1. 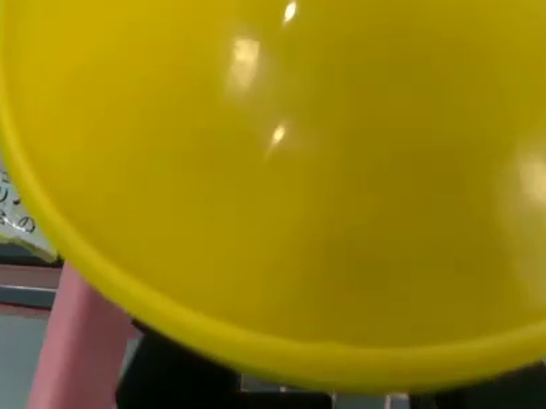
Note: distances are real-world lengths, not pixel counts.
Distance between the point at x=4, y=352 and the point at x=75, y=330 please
around 1.054 metres
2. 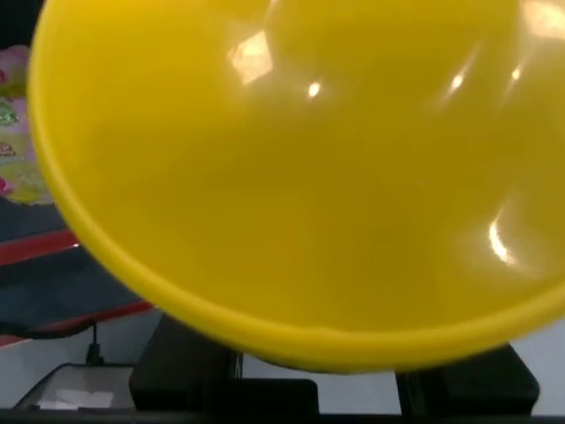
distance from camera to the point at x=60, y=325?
around 0.997 metres
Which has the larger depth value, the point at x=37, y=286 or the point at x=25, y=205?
the point at x=37, y=286
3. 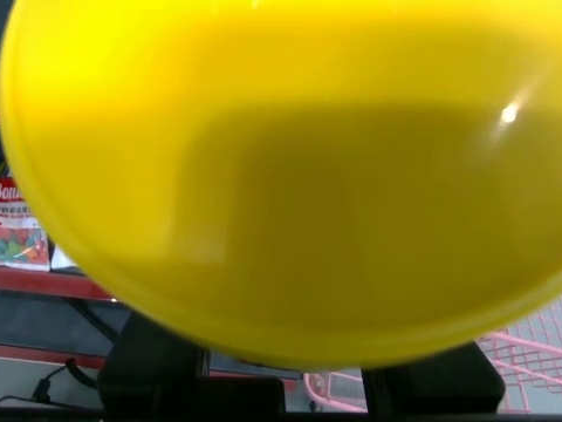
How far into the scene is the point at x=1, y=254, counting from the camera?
around 0.606 metres
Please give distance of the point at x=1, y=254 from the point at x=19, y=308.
around 0.431 metres
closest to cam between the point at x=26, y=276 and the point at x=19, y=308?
the point at x=26, y=276
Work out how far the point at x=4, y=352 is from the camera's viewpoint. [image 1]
around 0.997 metres
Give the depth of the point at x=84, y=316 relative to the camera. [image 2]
around 0.999 metres
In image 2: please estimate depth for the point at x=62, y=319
around 0.990 metres
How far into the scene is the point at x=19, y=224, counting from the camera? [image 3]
around 0.618 metres
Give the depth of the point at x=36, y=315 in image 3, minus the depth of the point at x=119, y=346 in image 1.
0.784 metres
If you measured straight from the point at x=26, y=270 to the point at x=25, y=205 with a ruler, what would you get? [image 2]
around 0.449 metres
